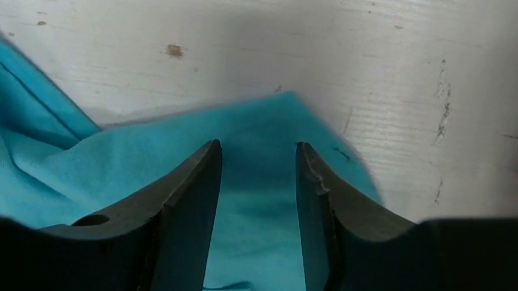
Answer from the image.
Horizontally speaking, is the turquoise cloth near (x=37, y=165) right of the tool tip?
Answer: no
